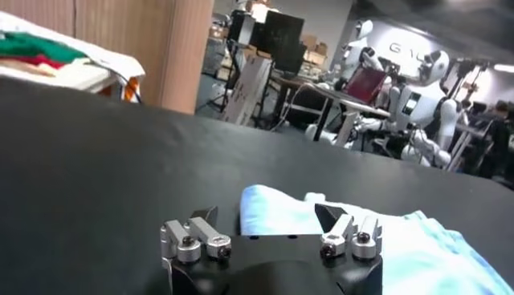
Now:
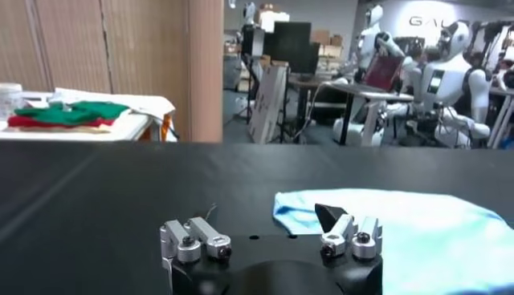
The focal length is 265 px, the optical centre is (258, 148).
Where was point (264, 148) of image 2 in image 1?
[240, 129]
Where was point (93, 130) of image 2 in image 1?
[31, 68]
